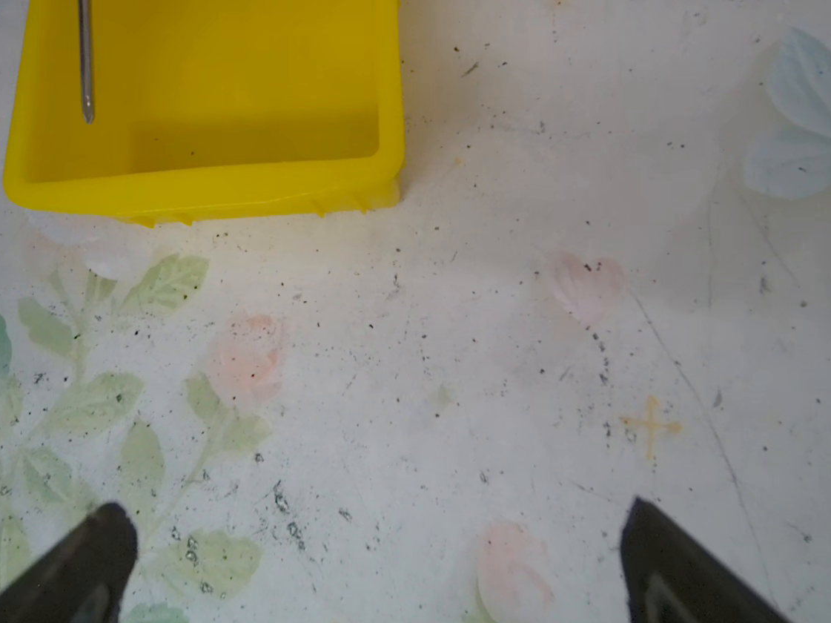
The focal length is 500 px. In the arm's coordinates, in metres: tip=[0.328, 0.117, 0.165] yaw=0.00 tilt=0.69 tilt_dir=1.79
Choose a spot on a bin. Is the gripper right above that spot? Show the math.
Bin: pixel (201, 199)
Where the gripper would land: (428, 418)
Gap right in the image: about -0.084 m
Gap up in the image: about 0.087 m
Image right, in the arm's axes = (cos(yaw), sin(yaw)) = (cos(0.00), sin(0.00)) = (1.000, 0.000)
Image up, in the arm's axes = (-sin(yaw), cos(yaw)) = (0.000, 1.000)
Move = gap right * image right + gap up * image up = -0.084 * (1.000, 0.000) + 0.087 * (0.000, 1.000) = (-0.084, 0.087) m
Target = tip + move = (0.328, 0.117) + (-0.084, 0.087) = (0.244, 0.204) m
Length of the move = sqrt((-0.084)^2 + 0.087^2) = 0.121 m
Lined up (within 0.02 m)? 0.121 >= 0.02, so no
